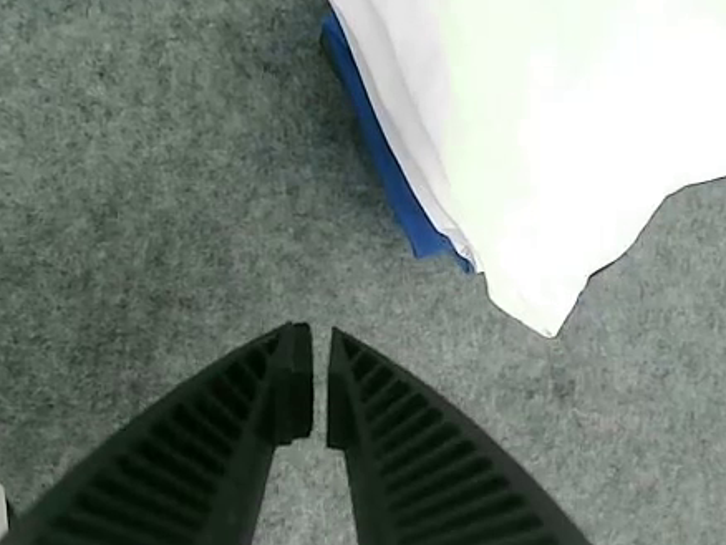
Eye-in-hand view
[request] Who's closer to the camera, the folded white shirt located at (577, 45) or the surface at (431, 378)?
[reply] The folded white shirt located at (577, 45)
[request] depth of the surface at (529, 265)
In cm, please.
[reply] 26.3 cm
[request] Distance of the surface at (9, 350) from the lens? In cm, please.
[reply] 23.7 cm
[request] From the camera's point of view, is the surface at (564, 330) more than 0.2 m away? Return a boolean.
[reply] True
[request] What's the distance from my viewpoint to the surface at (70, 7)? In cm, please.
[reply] 23.1 cm
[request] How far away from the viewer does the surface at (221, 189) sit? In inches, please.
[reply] 10.3 in
